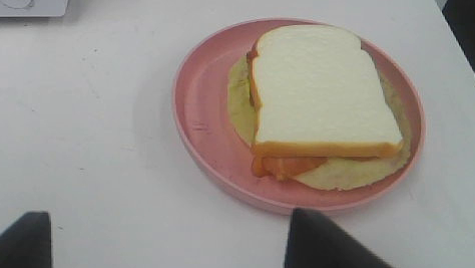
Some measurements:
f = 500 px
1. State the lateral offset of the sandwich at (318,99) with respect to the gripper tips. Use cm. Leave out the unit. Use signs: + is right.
12.4
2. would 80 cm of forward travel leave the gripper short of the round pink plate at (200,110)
no
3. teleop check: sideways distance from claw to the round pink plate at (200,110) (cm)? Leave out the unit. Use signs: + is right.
3.6
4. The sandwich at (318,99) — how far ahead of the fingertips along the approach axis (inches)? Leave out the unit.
10.7
